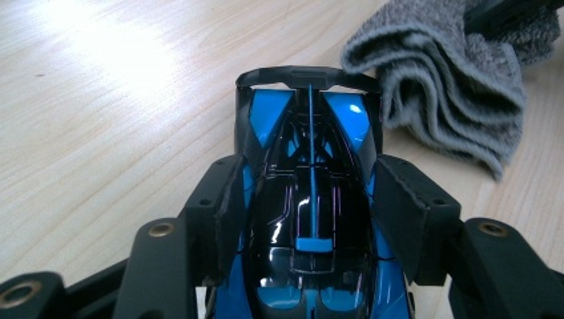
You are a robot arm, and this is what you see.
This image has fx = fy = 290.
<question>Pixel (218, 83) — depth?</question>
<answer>About 18.0 centimeters from the camera.</answer>
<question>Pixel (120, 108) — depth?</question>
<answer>About 16.5 centimeters from the camera.</answer>
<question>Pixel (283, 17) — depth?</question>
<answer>About 22.6 centimeters from the camera.</answer>
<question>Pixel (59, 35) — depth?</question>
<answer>About 20.1 centimeters from the camera.</answer>
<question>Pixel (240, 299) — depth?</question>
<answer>About 8.0 centimeters from the camera.</answer>
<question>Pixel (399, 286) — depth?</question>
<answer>About 8.3 centimeters from the camera.</answer>
